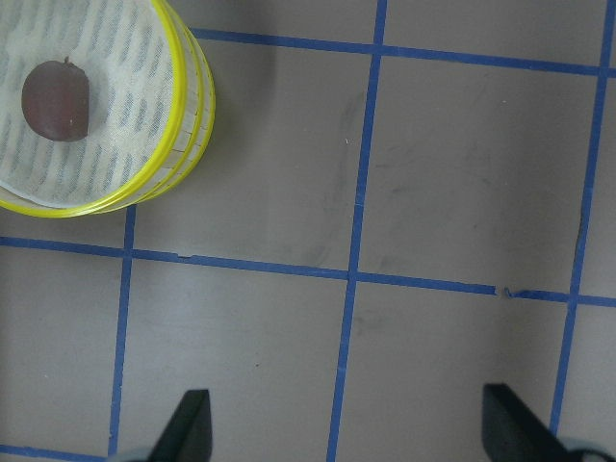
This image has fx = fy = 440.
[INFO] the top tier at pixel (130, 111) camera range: 38.5 cm.
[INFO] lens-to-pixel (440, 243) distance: 47.2 cm.
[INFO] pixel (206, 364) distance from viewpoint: 48.8 cm.
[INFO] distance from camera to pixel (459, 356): 48.1 cm.
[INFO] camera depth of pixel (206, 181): 47.3 cm.
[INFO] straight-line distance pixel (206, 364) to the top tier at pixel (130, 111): 27.4 cm.
